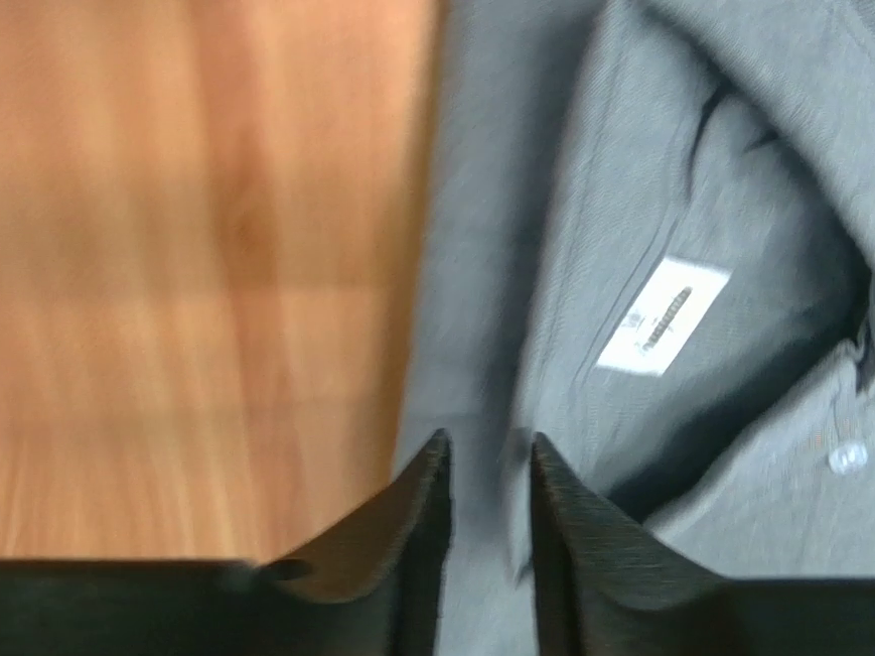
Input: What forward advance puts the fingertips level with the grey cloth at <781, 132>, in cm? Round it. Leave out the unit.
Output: 6
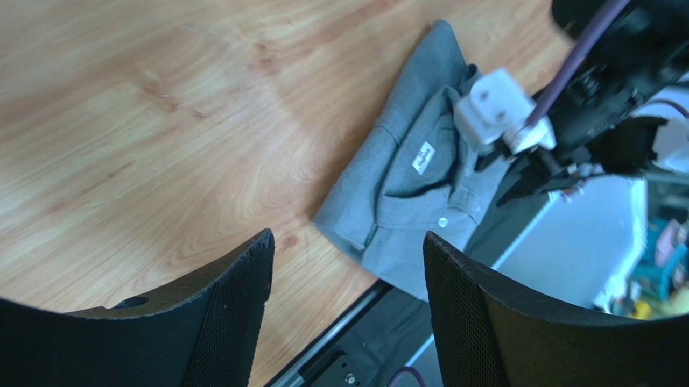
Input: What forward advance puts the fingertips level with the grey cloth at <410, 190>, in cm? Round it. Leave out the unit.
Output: 16
